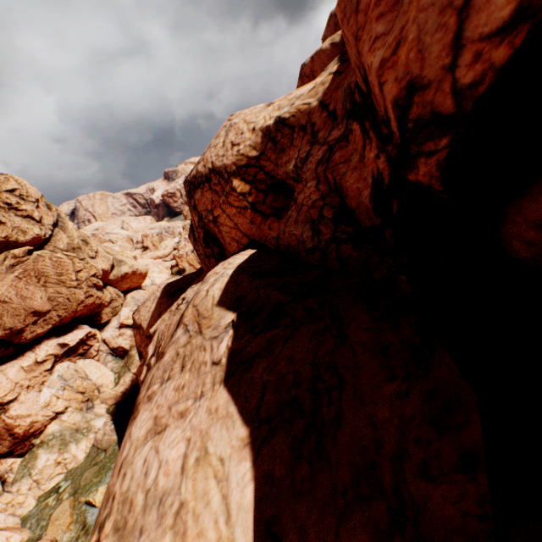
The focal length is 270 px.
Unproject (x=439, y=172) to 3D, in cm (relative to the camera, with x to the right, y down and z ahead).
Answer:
(379, -223, 611)

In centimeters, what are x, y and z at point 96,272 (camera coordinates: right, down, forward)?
(-2458, 18, 3828)

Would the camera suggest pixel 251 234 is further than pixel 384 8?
Yes

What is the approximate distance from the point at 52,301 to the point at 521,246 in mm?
41221

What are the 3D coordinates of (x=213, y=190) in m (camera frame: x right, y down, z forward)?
(-2.94, -4.12, 13.95)

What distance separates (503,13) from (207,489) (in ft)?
29.1

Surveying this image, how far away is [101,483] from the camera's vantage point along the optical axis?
24.4m

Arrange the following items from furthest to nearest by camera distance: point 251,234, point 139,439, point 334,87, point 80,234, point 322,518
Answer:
point 80,234, point 251,234, point 334,87, point 139,439, point 322,518

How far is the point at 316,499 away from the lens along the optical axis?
424 cm

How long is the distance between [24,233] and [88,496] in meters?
30.2

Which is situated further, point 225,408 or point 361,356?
point 225,408

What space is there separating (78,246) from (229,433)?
42870 millimetres

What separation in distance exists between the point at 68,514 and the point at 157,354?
24044mm

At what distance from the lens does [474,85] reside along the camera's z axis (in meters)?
4.43

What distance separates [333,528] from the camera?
3.98 m

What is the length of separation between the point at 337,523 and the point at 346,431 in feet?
3.97

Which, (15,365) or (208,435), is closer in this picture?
(208,435)

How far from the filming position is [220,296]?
9.05m

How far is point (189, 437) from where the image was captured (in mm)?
6039

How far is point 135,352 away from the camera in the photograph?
126ft

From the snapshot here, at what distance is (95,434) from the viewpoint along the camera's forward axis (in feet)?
101

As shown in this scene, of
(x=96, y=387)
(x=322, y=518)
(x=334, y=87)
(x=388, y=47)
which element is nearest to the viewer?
(x=322, y=518)

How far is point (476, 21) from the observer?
4113mm
